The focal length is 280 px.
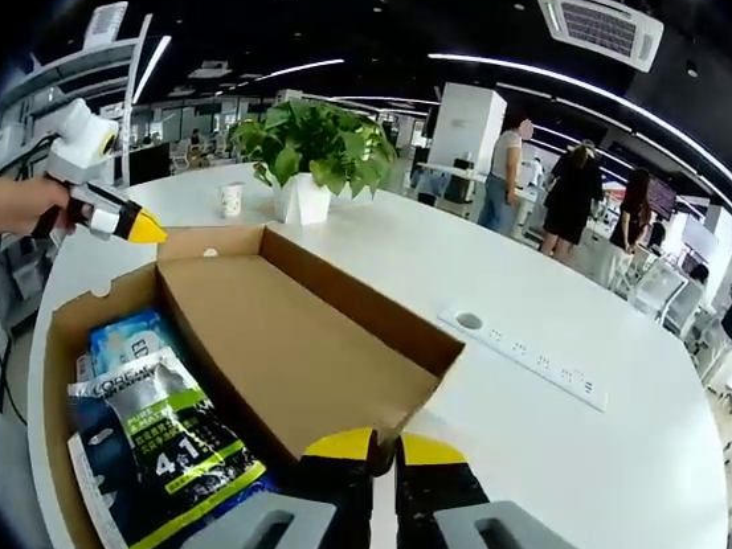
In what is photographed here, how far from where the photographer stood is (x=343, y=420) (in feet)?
0.480

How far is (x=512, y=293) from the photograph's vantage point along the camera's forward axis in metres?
0.500

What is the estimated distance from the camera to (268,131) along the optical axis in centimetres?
51.8

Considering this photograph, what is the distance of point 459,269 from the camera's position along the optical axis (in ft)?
1.832

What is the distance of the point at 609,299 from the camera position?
0.580 m

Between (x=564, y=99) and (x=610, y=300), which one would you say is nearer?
(x=610, y=300)

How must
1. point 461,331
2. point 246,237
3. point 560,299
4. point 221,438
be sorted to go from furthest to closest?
point 560,299 → point 461,331 → point 246,237 → point 221,438

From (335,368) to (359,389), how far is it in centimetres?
2.4

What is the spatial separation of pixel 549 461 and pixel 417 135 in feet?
21.725

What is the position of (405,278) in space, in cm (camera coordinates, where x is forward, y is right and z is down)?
(48.4, 6.9, 0.7)

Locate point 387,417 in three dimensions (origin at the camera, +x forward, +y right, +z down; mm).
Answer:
(160, 13, 90)

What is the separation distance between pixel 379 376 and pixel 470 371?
0.531 ft

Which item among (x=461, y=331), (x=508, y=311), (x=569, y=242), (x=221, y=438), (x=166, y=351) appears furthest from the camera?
(x=569, y=242)

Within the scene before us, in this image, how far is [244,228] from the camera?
13.14 inches

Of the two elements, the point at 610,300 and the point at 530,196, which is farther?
the point at 530,196

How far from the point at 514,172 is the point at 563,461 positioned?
253.8cm

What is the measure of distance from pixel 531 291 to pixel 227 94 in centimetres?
764.7

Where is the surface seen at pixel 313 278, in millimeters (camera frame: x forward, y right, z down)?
(296, -56, 4)

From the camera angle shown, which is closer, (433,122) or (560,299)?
(560,299)

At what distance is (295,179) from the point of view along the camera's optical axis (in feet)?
1.876

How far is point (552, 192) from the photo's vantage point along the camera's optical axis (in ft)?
7.098

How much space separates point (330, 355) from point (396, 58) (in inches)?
217.55

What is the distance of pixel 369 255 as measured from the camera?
54.3 centimetres
